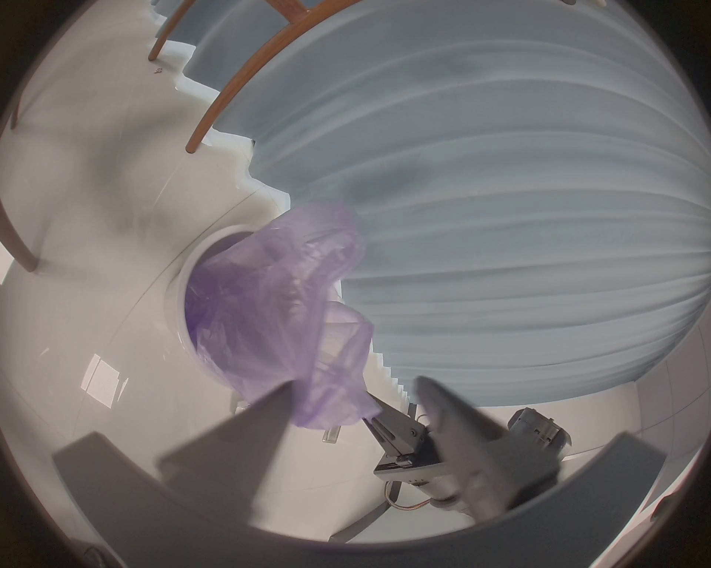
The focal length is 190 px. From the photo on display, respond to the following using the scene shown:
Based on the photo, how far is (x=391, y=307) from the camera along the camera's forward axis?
0.718 meters

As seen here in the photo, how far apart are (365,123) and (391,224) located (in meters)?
0.254

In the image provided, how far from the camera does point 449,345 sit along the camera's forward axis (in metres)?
0.791

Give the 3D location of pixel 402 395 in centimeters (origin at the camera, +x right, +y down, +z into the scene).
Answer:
(42.0, 100.0, 155.4)

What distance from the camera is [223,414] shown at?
0.342 meters

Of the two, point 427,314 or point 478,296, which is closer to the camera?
point 478,296

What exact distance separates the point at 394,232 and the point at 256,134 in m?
0.484

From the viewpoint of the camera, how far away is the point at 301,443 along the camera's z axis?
0.532 metres

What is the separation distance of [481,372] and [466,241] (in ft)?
2.878

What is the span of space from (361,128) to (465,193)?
0.793ft

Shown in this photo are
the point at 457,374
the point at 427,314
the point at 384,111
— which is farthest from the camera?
the point at 457,374

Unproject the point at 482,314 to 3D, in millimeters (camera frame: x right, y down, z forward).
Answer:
(450, 106, 602)

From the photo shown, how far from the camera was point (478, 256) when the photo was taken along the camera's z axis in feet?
1.467

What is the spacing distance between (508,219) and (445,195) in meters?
0.214

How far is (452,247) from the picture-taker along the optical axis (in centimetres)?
47.2

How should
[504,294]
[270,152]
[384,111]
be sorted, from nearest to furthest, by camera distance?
[384,111] → [270,152] → [504,294]

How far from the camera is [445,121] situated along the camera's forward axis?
0.279 m

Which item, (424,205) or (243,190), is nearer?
(424,205)

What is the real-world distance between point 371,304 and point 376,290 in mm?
72

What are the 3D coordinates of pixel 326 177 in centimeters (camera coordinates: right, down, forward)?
(-7.9, -29.2, 47.8)

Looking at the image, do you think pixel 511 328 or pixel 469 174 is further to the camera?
pixel 511 328

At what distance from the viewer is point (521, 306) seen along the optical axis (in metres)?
0.516

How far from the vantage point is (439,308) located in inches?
25.40
